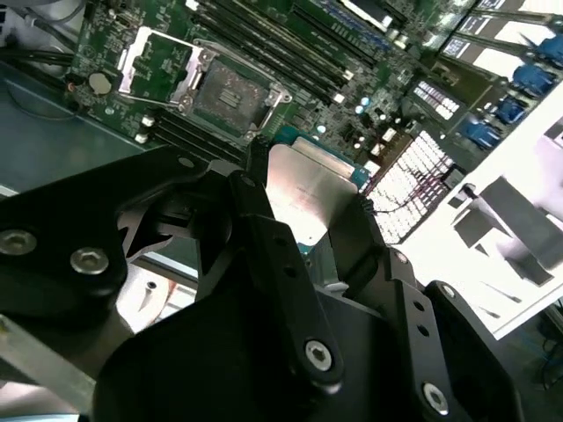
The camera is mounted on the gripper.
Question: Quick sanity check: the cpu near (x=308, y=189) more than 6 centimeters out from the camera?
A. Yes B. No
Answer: A

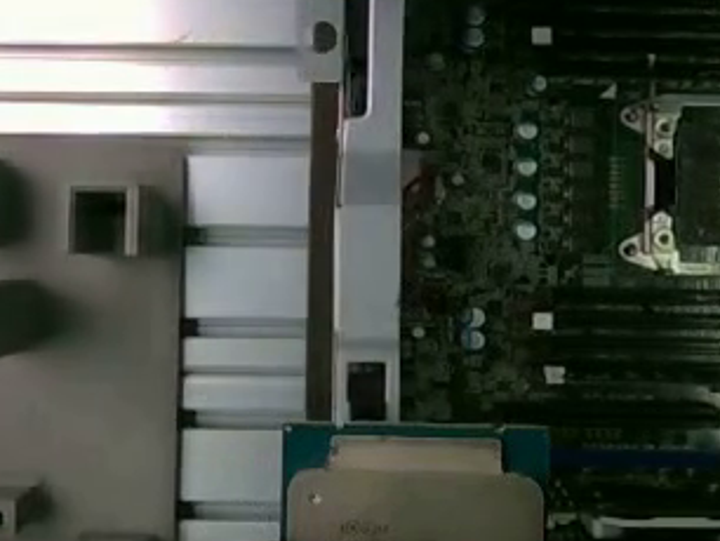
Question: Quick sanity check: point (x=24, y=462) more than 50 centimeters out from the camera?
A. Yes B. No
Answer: B

